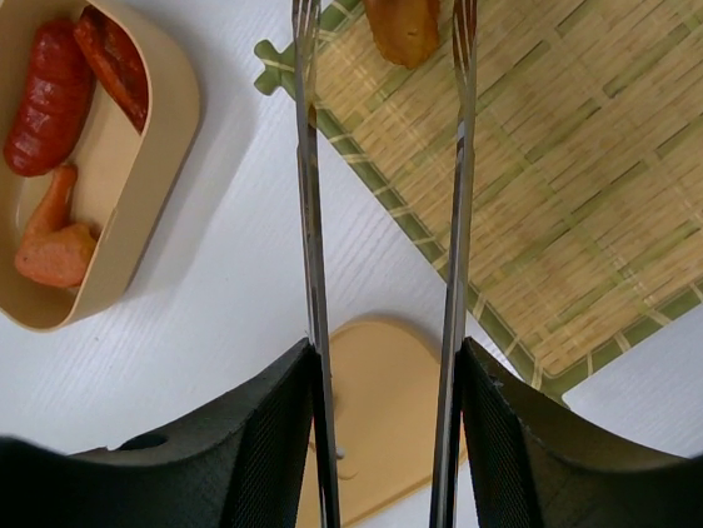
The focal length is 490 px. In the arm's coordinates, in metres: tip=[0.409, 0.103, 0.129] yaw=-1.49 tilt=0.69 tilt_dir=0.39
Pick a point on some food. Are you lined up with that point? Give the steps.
Food: pixel (54, 108)
Where the gripper would land, going straight down: (437, 279)
Gap right in the image ~ -0.210 m
Gap up in the image ~ 0.085 m
Image right, in the arm's axes = (cos(yaw), sin(yaw)) = (cos(-1.49), sin(-1.49)) = (0.081, -0.997)
Image up, in the arm's axes = (-sin(yaw), cos(yaw)) = (0.997, 0.081)
Move = gap right * image right + gap up * image up = -0.210 * (0.081, -0.997) + 0.085 * (0.997, 0.081) = (0.068, 0.216) m
Target = tip + move = (0.409, 0.103) + (0.068, 0.216) = (0.477, 0.319) m
Length of the move = sqrt(0.068**2 + 0.216**2) = 0.226 m
Lined up (within 0.02 m)? 0.226 >= 0.02, so no
